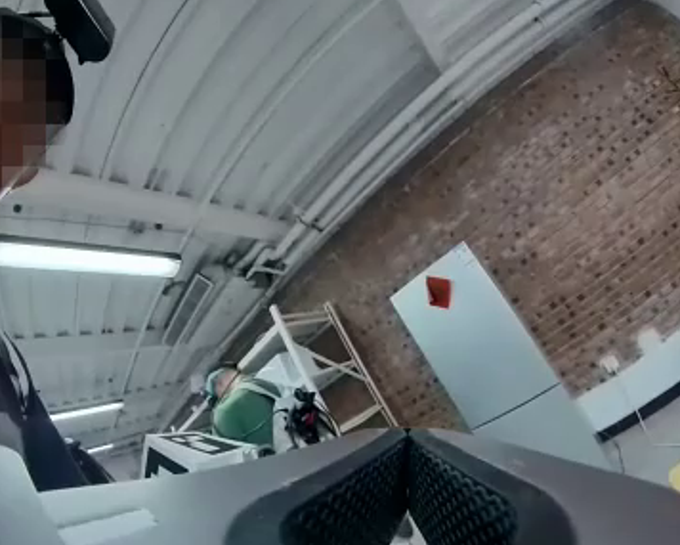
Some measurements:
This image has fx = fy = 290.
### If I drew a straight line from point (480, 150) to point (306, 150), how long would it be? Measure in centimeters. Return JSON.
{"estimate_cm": 128.7}

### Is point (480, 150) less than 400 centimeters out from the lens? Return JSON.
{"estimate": true}

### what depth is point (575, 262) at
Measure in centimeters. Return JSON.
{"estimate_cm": 139.3}

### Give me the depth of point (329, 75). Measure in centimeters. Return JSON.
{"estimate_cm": 165.6}

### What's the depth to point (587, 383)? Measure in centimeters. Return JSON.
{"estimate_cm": 129.2}

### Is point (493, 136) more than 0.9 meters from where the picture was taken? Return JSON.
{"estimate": true}

